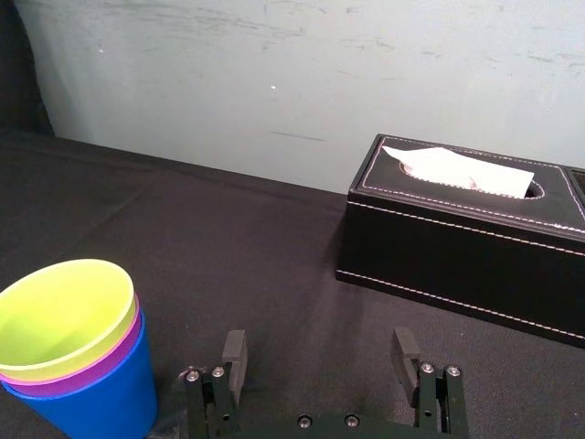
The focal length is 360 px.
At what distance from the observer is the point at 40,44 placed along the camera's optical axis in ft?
2.656

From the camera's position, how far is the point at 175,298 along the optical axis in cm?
30.6

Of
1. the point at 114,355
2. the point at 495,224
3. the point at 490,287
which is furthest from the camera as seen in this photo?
the point at 490,287

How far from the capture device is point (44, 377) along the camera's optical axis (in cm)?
14.4

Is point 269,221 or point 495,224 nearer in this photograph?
point 495,224

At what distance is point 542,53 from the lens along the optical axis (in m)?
0.515

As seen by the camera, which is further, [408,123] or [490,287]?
[408,123]

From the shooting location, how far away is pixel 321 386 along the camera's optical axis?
24.8 cm

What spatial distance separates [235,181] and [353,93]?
305 millimetres

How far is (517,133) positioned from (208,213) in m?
0.512

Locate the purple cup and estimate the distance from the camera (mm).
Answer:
[109, 360], 159 mm

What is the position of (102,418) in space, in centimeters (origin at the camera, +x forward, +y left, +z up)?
(17.6, 9.5, -9.5)

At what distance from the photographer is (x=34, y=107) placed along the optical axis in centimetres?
72.5

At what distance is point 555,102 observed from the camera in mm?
542

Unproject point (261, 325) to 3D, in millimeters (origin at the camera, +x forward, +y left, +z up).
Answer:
(288, 27, -80)

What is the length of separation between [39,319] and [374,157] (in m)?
0.266

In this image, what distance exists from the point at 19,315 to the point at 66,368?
5.1cm

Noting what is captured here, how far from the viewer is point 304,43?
62.0 centimetres
